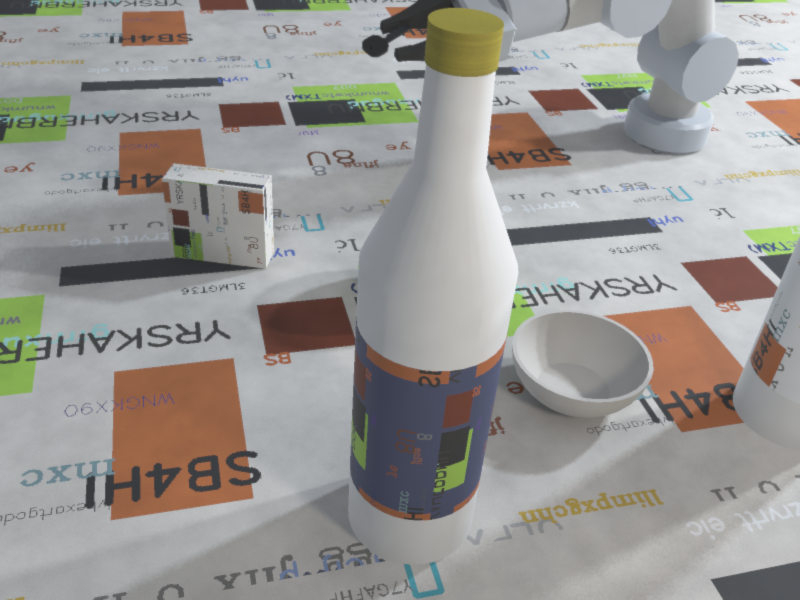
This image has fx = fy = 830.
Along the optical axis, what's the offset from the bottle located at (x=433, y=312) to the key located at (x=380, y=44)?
~0.371 m
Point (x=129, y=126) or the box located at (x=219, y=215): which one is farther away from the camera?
point (x=129, y=126)
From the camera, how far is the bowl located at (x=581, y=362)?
~0.622 m
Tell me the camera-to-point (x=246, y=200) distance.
~0.660 m
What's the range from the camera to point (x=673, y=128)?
~0.900 m
